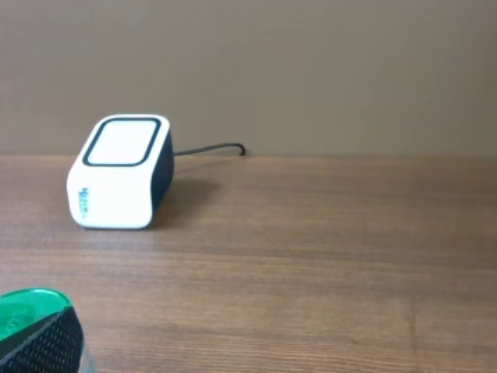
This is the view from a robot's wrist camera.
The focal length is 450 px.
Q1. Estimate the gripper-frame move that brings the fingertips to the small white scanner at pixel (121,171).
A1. left 7.3 inches; down 4.9 inches; forward 13.7 inches

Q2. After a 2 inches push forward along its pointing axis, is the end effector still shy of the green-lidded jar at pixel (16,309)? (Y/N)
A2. Y

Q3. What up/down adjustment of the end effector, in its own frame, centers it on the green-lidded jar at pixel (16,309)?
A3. down 4.1 inches

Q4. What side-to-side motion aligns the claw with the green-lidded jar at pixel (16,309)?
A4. left 6.2 inches

